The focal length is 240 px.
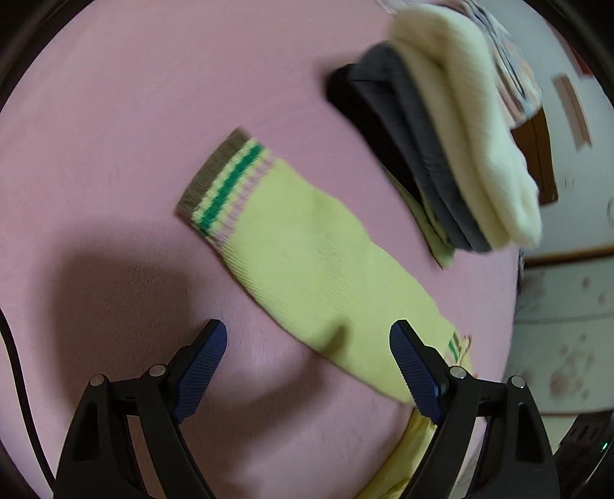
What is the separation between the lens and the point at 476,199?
0.557ft

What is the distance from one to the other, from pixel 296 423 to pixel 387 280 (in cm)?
13.2

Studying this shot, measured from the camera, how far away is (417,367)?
80 millimetres

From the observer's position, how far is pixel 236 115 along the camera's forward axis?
0.130 m

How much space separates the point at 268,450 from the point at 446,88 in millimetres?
284

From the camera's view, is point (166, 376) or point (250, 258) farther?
point (250, 258)

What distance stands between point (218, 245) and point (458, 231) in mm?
234

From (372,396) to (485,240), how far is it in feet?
0.628

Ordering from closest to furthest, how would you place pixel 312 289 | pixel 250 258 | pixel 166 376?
pixel 166 376 < pixel 250 258 < pixel 312 289

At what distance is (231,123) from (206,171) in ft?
0.138

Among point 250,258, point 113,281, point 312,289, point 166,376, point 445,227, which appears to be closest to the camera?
point 166,376

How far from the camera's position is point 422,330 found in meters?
0.218

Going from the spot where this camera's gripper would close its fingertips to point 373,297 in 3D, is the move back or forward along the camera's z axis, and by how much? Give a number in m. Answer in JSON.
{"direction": "forward", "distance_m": 0.045}

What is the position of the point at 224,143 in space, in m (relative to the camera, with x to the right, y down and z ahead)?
(-0.049, -0.071, 0.124)

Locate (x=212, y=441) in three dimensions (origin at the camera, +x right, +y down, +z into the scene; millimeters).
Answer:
(-53, 102, 97)

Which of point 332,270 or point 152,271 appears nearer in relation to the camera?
point 152,271

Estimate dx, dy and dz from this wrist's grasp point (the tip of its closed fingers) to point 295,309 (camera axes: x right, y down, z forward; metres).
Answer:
(-0.006, -0.006, 0.007)

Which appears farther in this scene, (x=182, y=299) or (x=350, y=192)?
(x=350, y=192)

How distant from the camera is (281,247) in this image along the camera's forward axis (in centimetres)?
13.3

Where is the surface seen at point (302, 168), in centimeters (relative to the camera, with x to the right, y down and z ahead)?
(-0.2, -6.4, 15.6)

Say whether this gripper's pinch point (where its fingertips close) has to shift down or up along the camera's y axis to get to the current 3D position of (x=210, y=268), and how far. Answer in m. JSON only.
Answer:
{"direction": "up", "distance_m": 0.031}

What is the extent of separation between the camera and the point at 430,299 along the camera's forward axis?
23.9 centimetres

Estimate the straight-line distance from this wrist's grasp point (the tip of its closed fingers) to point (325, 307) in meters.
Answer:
0.023

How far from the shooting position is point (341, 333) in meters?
0.154

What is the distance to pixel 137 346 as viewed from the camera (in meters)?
0.087

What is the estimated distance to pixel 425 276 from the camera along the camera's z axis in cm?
23.9

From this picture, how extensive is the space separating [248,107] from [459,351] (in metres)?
0.401
